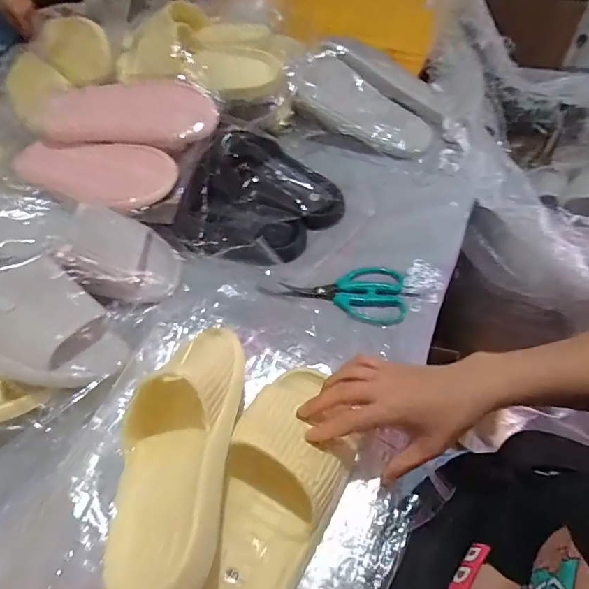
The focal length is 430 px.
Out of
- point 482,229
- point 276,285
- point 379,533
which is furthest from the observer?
point 482,229

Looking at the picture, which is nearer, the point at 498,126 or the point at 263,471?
the point at 263,471

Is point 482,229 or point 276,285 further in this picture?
point 482,229

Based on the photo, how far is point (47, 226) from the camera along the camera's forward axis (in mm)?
517

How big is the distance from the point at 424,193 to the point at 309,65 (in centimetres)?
31.1

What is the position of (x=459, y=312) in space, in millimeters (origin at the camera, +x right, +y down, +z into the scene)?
(357, 39, 928)

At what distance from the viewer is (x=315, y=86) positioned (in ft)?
2.37

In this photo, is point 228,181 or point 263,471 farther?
point 228,181

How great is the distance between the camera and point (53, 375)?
0.42 m

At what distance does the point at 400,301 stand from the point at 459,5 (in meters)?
0.80

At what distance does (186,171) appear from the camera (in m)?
0.60

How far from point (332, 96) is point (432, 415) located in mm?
579

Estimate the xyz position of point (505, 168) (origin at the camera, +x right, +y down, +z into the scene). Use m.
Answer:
(0.361, -0.215, 0.734)

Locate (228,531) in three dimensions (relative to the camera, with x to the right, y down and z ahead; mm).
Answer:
(-55, 198, 356)

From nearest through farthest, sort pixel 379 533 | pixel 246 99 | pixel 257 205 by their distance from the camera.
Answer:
pixel 379 533
pixel 257 205
pixel 246 99

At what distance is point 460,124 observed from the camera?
0.73 meters

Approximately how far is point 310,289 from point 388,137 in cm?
33.1

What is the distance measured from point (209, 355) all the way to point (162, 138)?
35.4 cm

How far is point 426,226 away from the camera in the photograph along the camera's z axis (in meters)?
0.62

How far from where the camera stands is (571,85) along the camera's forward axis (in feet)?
2.74

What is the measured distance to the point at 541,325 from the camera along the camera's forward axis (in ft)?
2.70

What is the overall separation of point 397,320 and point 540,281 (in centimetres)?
36.0

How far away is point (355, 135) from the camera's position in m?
0.72
